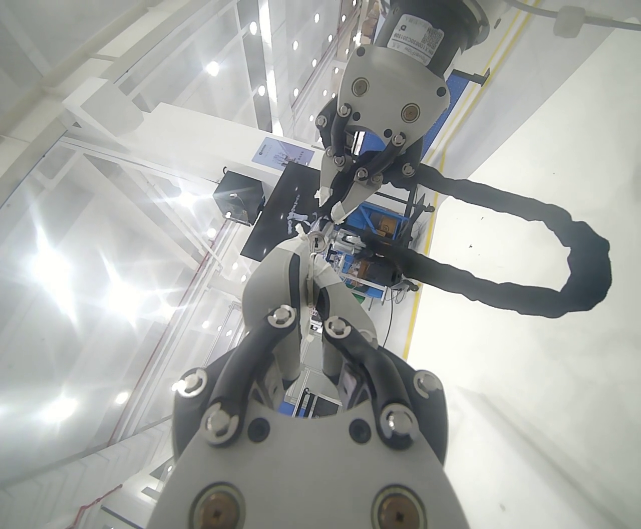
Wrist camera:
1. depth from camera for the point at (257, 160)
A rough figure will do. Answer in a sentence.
Measured from the camera, the point at (257, 160) is 3.8 m away.
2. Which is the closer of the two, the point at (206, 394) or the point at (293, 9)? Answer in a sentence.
Of the point at (206, 394) and the point at (293, 9), the lower depth value goes to the point at (206, 394).
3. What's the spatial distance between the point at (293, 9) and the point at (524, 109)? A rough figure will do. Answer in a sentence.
The point at (293, 9) and the point at (524, 109) are 5.6 m apart.
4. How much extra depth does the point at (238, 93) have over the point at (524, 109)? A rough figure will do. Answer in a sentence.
The depth of the point at (238, 93) exceeds that of the point at (524, 109) by 3.7 m.
